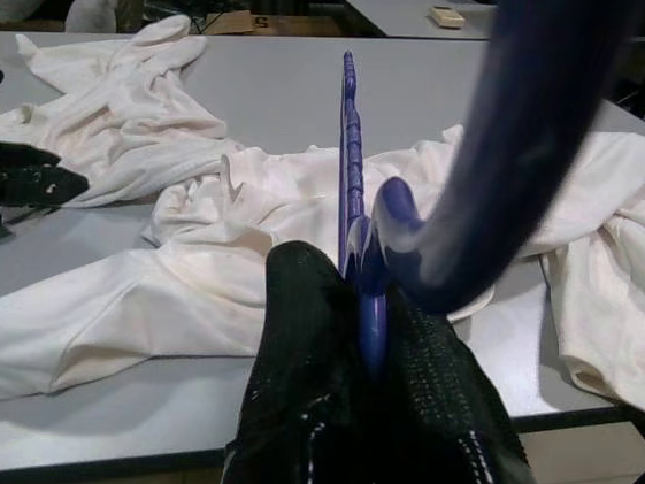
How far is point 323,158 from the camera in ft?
1.26

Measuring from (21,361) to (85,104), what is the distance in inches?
13.13

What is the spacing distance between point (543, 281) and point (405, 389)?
286mm

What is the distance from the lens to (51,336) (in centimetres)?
22.2

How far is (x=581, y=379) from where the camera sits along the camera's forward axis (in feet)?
0.83

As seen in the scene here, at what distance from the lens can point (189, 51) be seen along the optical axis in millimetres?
647

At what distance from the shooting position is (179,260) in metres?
0.27

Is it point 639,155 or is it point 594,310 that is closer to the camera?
point 594,310

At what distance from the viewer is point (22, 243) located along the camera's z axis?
30.2 cm

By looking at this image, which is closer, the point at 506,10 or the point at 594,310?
the point at 506,10

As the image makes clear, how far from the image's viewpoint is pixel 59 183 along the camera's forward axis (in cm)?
32.5

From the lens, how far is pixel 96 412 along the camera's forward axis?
21.7 cm

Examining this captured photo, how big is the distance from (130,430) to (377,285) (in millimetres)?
190

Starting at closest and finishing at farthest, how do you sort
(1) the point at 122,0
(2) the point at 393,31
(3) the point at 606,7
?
(3) the point at 606,7, (2) the point at 393,31, (1) the point at 122,0

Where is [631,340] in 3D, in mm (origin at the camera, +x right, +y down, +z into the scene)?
(176, 56, 267)

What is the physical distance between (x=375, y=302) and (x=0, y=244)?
0.32m

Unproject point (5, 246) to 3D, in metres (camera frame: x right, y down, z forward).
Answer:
(-0.207, 0.003, 0.297)
